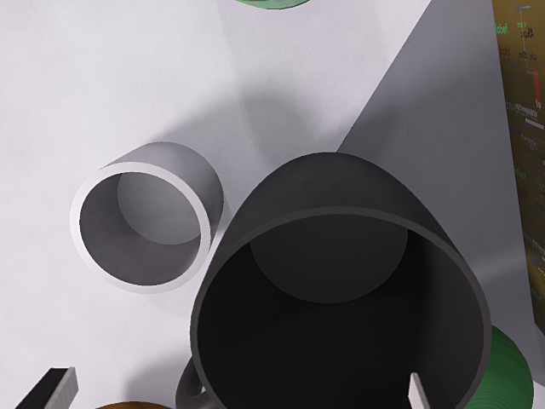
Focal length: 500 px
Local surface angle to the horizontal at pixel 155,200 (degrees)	0
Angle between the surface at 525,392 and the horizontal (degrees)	50
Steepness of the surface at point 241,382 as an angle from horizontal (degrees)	89
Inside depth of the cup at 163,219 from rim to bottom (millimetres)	38
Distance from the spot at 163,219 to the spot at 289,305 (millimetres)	72
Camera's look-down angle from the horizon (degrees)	70
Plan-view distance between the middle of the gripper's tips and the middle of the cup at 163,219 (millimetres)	50
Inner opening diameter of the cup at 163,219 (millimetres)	48
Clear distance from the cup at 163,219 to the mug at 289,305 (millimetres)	4
